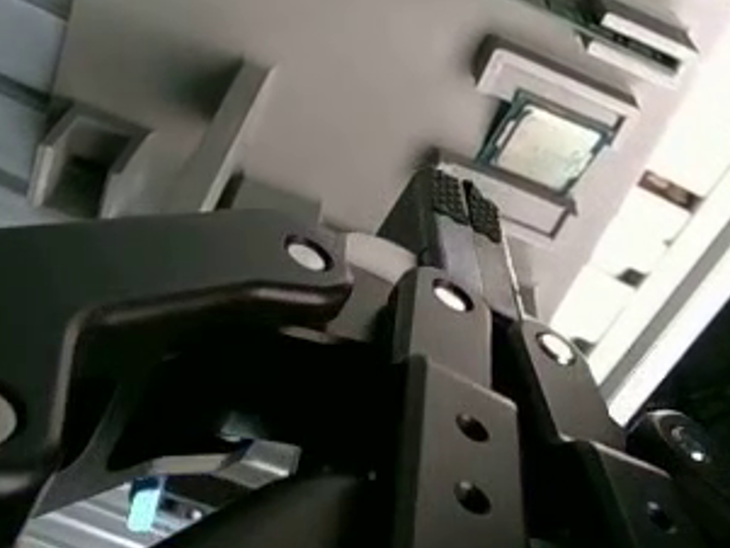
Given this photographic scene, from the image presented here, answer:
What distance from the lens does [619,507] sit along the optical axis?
93 mm

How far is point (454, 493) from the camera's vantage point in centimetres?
8.6

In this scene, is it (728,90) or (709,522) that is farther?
(728,90)

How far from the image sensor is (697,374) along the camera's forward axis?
1405 millimetres

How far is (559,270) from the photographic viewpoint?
39.1 cm

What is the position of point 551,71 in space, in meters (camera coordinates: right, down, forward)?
(0.066, -0.071, 0.337)

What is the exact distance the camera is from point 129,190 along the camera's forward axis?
36.3cm

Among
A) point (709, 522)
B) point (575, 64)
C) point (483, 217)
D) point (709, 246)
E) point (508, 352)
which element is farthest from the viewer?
point (709, 246)

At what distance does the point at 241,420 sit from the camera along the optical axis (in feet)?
0.366

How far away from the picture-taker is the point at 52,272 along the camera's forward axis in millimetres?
90

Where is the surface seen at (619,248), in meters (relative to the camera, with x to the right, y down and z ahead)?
(0.105, -0.010, 0.392)

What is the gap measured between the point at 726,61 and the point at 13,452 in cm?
33.2

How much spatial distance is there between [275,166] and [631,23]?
0.469 ft

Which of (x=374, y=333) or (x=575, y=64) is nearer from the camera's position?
(x=374, y=333)

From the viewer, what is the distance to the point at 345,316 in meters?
0.118

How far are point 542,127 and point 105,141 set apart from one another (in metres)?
0.164

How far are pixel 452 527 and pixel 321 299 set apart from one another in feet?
0.125

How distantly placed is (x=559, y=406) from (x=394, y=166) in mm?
263

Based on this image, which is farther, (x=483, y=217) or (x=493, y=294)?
(x=483, y=217)

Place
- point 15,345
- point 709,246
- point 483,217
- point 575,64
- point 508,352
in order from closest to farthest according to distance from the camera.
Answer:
point 15,345, point 508,352, point 483,217, point 575,64, point 709,246

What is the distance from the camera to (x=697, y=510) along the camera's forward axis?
0.362 ft

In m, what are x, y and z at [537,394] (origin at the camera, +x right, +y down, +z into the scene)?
(0.021, 0.015, 0.118)

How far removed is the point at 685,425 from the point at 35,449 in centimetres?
8.6
